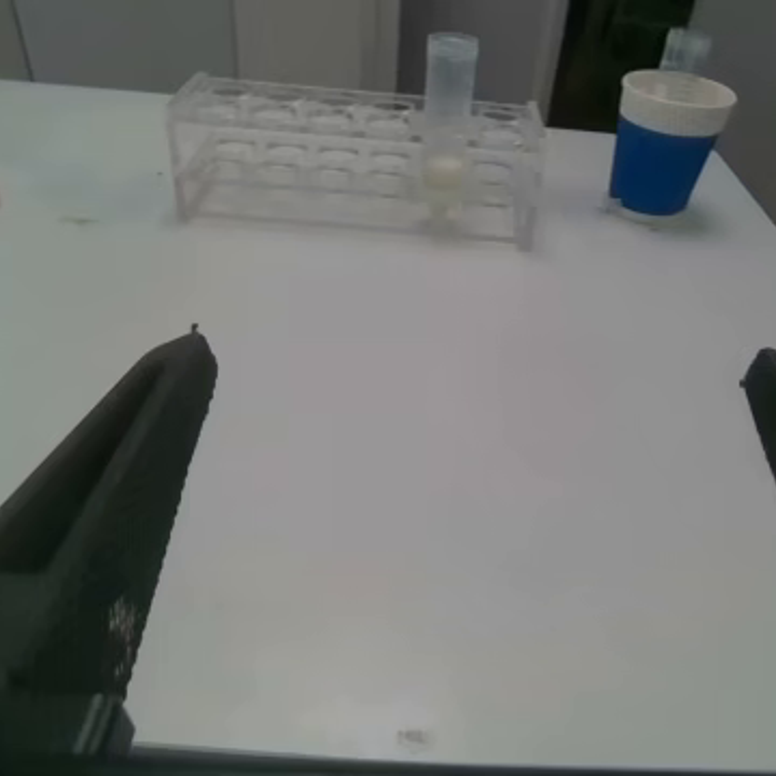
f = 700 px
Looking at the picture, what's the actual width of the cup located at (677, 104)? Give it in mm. 63 millimeters or so.
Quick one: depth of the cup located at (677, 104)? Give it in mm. I'd say 454 millimeters.
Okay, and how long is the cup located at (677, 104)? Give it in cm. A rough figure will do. Maybe 10 centimeters.
